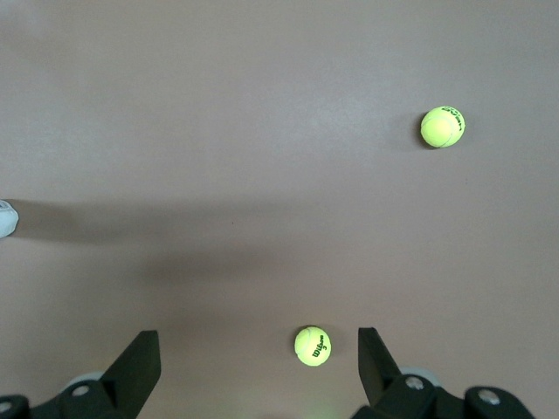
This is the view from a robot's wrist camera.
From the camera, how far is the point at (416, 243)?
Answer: 0.631 metres
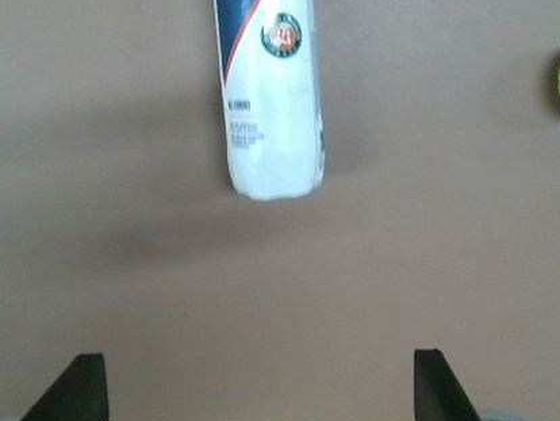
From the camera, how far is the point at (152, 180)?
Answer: 0.443 metres
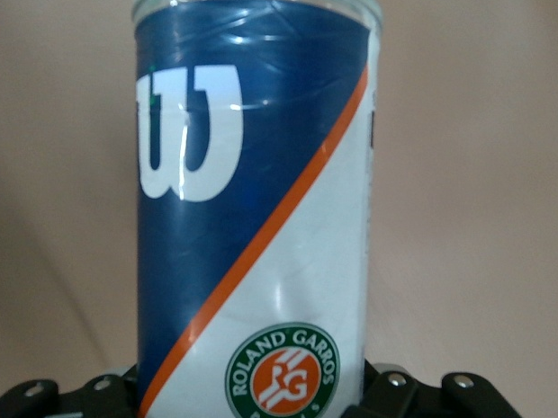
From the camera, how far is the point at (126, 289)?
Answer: 0.261 metres
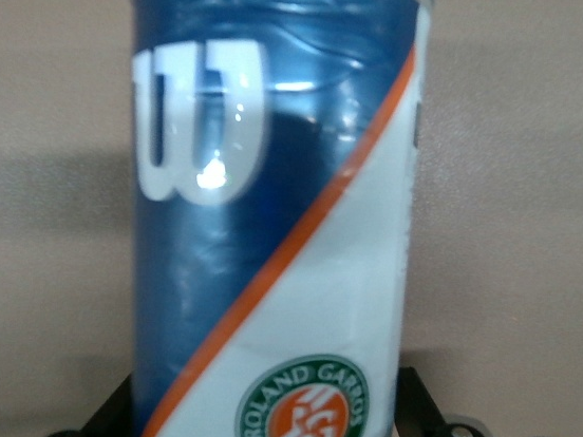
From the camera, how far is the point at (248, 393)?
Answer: 0.091 metres
